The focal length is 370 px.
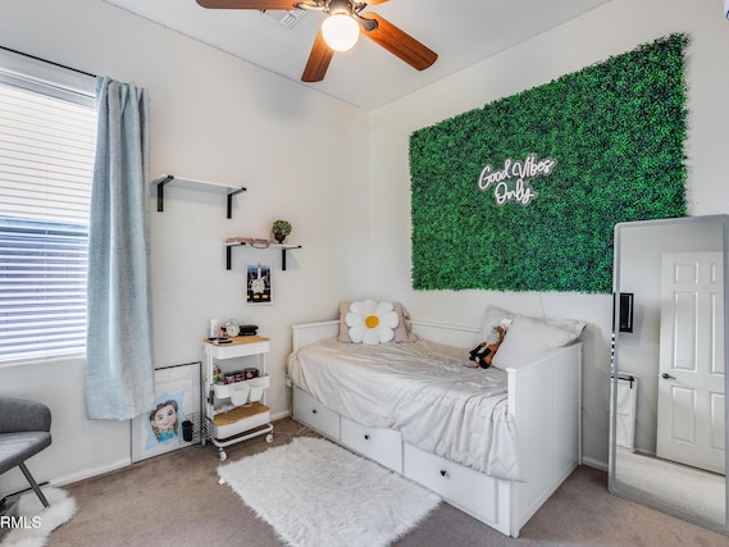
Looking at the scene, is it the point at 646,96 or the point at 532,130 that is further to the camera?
the point at 532,130

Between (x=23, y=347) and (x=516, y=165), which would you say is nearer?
(x=23, y=347)

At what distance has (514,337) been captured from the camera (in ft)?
7.79

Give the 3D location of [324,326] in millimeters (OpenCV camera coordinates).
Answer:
(-350, 460, 3269)

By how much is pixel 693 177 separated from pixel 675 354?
964mm

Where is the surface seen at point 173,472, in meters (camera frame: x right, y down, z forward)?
(-1.16, 1.21, 2.26)

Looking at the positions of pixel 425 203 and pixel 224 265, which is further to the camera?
pixel 425 203

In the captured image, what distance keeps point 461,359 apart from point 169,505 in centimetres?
197

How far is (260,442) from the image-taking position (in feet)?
8.62

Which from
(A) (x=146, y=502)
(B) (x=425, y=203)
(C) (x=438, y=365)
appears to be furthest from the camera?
(B) (x=425, y=203)

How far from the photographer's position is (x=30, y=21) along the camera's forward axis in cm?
203

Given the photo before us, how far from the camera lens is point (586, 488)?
2135 mm

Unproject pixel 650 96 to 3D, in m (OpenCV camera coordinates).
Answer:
(1.63, -1.01, 2.15)

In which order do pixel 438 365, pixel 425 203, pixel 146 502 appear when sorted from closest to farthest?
1. pixel 146 502
2. pixel 438 365
3. pixel 425 203

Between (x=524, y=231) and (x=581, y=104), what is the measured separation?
0.85 m

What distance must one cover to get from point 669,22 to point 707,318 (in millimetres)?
1634

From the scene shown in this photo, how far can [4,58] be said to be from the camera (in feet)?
6.42

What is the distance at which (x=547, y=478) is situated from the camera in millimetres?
2032

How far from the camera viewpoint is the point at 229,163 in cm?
282

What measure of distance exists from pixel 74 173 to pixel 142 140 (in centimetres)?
43

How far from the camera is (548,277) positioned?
8.29 feet

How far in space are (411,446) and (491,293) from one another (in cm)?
130

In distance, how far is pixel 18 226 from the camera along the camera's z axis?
2.03 m
